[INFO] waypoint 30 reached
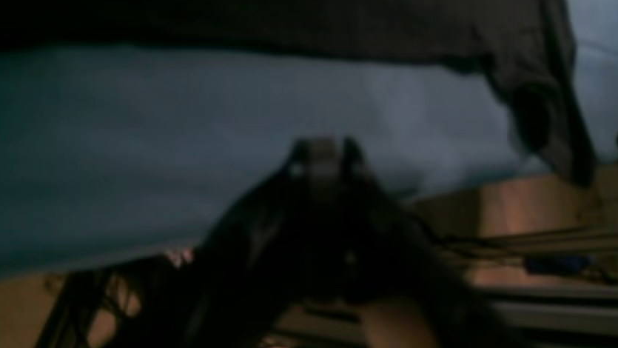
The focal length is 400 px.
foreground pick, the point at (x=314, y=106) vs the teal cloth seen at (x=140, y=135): teal cloth seen at (x=140, y=135)
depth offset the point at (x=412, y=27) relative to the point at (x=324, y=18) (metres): 0.055
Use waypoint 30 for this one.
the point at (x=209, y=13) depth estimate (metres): 0.232
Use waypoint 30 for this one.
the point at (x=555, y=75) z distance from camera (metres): 0.478
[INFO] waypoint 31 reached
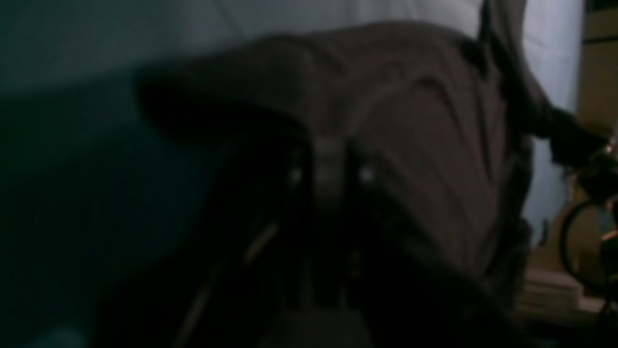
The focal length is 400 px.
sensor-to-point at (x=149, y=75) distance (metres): 0.172
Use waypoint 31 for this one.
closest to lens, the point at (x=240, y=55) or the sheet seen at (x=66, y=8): sheet seen at (x=66, y=8)
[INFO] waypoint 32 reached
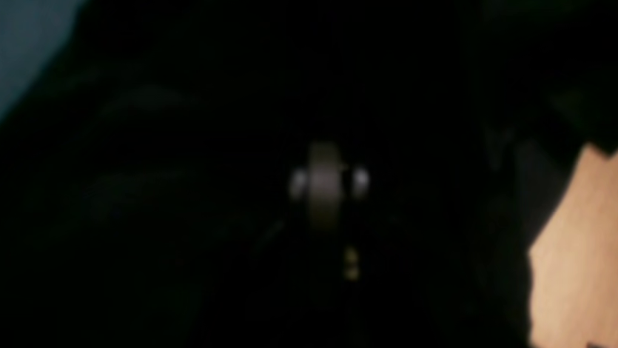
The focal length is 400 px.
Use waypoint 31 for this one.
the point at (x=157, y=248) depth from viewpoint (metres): 0.175
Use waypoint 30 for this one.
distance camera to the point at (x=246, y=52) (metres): 0.243
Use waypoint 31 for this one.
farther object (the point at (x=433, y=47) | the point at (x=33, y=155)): point at (x=433, y=47)
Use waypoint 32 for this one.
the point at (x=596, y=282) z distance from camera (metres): 1.162
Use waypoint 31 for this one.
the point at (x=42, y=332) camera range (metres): 0.142
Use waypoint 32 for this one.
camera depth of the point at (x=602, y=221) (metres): 1.172
